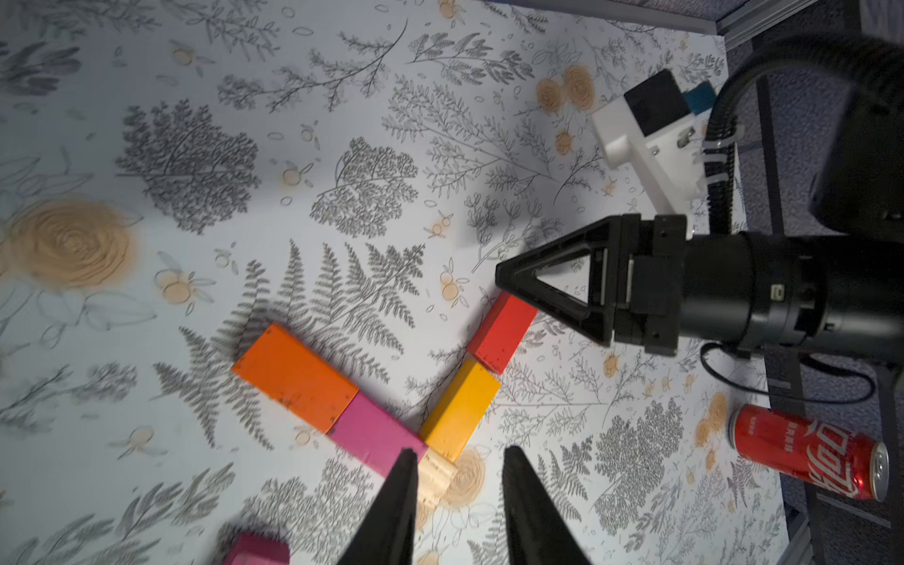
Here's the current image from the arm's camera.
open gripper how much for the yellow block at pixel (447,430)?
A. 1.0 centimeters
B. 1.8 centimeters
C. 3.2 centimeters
C
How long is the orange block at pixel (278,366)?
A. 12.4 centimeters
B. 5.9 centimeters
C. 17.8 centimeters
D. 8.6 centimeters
B
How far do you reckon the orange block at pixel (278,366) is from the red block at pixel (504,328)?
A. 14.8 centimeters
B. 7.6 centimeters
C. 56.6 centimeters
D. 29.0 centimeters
A
